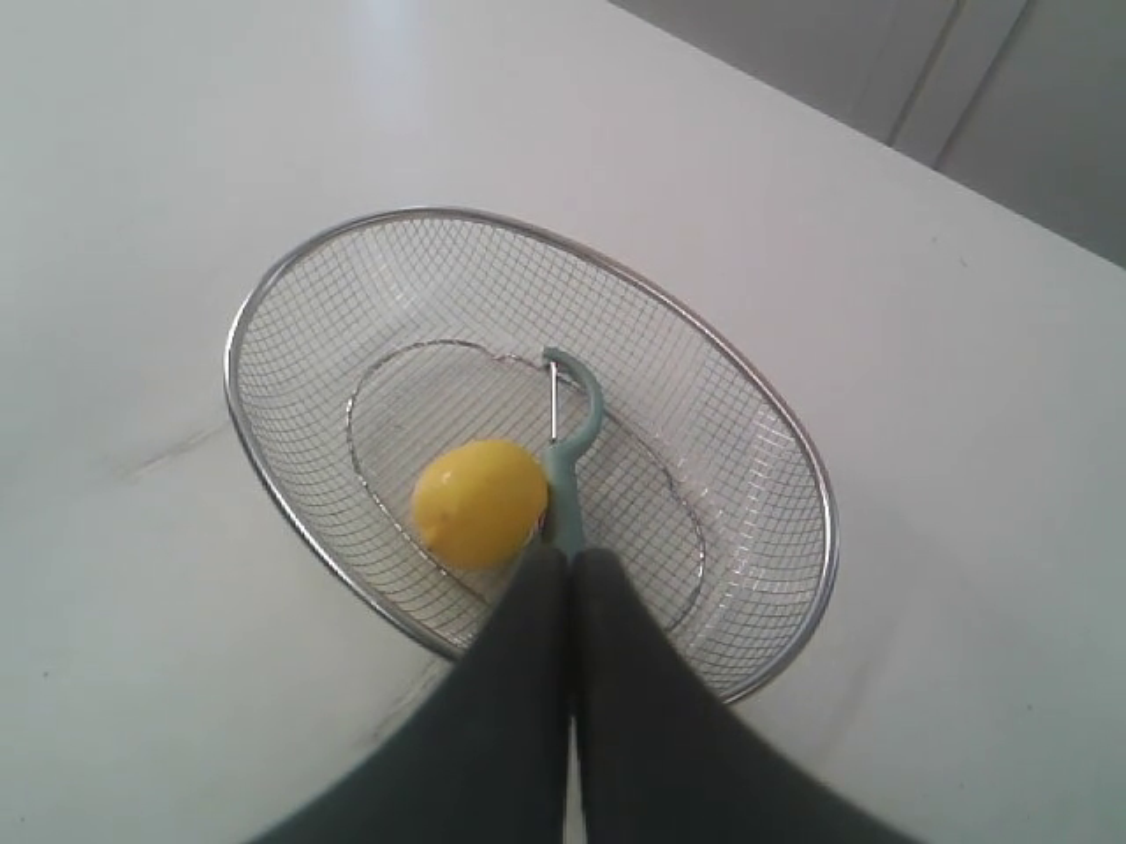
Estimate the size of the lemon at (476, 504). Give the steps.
True span ~ 6.2 cm
Opposite edges: (412, 504), (546, 504)
Span in pixels = 546 - 412 = 134 px
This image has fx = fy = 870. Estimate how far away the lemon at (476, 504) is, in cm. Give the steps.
Depth = focal length * true span / span in pixels = 870 * 6.2 / 134 = 40.3 cm
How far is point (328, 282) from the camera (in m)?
0.474
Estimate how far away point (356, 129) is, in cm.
60.8
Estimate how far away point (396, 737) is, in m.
0.074
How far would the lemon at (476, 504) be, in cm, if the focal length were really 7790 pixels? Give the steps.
Depth = focal length * true span / span in pixels = 7790 * 6.2 / 134 = 360.4 cm
